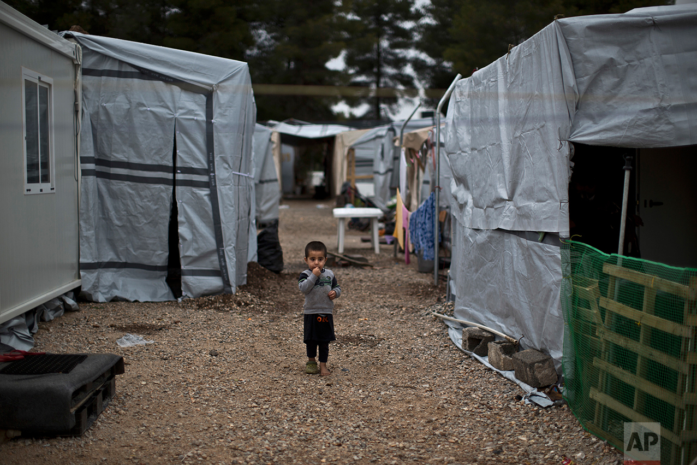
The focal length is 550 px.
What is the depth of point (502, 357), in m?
4.188
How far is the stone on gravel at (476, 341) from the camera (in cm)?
459.8
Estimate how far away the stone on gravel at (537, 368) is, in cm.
362.7
